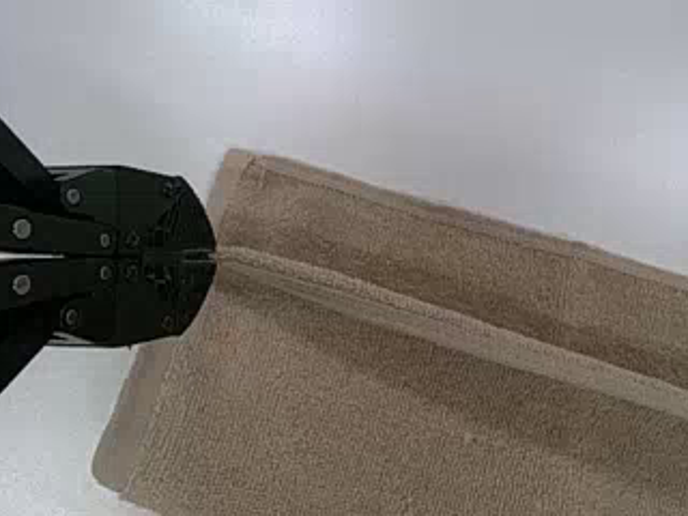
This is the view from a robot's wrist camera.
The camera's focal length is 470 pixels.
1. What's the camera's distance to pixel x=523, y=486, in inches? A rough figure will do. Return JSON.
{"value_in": 9}
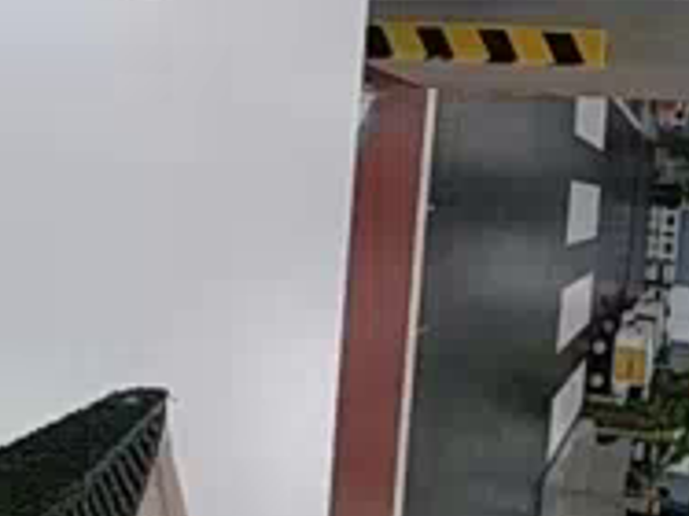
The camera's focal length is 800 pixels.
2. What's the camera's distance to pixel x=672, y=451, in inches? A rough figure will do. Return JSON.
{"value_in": 343}
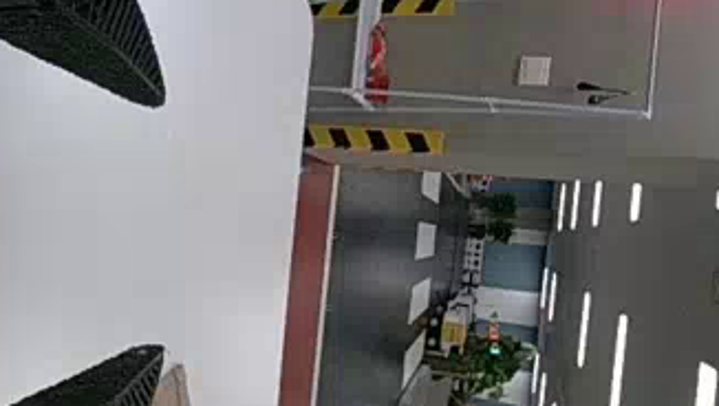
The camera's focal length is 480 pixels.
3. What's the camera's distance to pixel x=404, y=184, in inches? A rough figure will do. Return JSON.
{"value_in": 222}
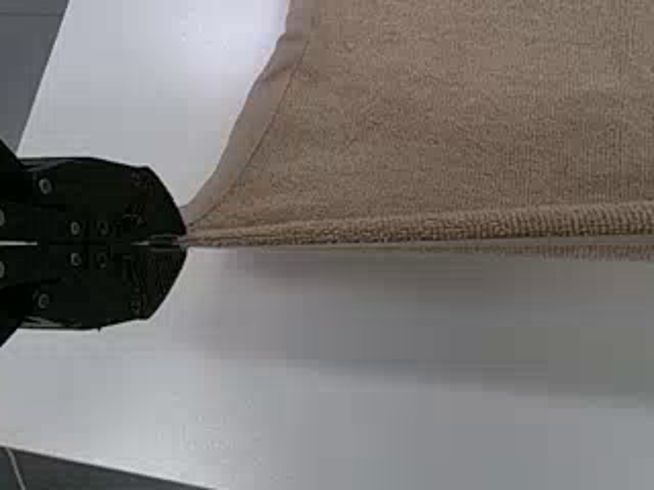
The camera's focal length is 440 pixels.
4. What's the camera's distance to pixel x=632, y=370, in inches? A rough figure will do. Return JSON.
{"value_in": 8}
